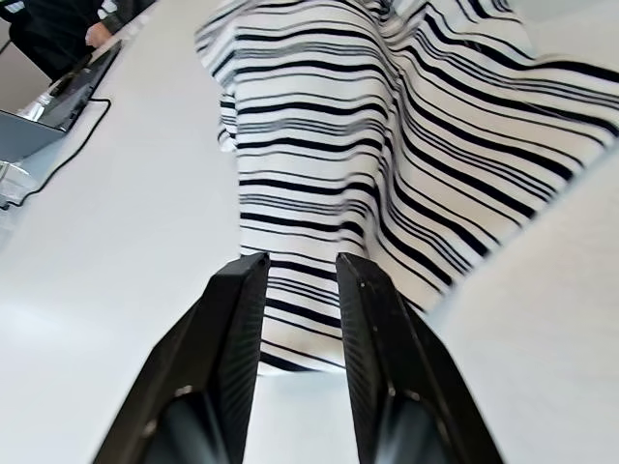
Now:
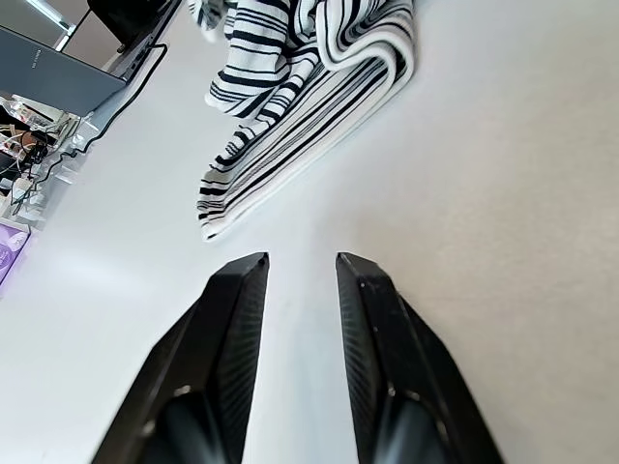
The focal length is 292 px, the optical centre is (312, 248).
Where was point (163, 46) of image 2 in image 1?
[107, 101]
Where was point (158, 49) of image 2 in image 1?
[99, 104]
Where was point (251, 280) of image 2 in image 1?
on the gripper
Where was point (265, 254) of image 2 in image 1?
on the gripper
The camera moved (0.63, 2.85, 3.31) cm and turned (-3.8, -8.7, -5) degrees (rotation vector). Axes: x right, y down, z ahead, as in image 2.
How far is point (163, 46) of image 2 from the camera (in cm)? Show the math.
Same point in image 1: (107, 101)
Lens distortion: small
Without the rotation = (107, 101) rotated by (3.8, 8.7, 5) degrees = (174, 75)
Disparity in y = 75 - 46 = 29 px
Pixels from centre = 75 - 248 = -173 px
Depth = (focal length * move down - pixels from centre * move ahead) / disparity = (292 * 2.85 - (-173) * 3.31) / 29 = (832.2 - (-572.63)) / 29 = 1404.83 / 29 = 48.4 cm
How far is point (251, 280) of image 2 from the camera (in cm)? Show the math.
Same point in image 1: it moves with the camera, so can't triangulate
Depth ~ 7.7 cm
